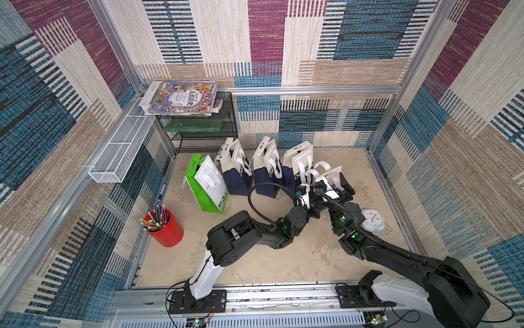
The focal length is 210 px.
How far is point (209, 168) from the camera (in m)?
0.844
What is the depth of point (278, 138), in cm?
121.7
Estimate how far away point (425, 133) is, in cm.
85.4
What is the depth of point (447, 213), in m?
0.761
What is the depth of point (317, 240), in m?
0.890
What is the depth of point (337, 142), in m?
1.256
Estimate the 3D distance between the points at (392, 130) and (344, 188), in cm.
59.5
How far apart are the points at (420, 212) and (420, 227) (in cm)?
6.7
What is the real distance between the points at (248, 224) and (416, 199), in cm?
79.6
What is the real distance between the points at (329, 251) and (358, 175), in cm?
47.3
